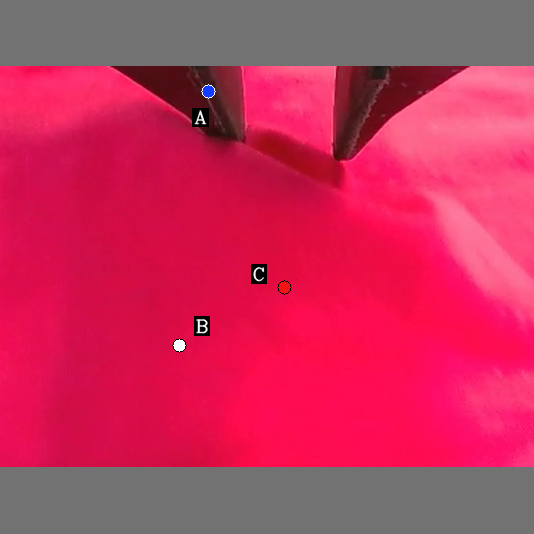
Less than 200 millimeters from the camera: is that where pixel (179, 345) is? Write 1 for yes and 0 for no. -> 1
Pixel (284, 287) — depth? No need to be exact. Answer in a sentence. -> In this image, the depth of pixel (284, 287) is roughly 139 millimeters.
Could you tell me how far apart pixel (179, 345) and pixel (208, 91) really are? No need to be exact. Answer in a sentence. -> Pixel (179, 345) and pixel (208, 91) sit about 63 millimeters from each other.
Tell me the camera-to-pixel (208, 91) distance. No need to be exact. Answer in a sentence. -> From the lens, pixel (208, 91) is about 93 millimeters away.
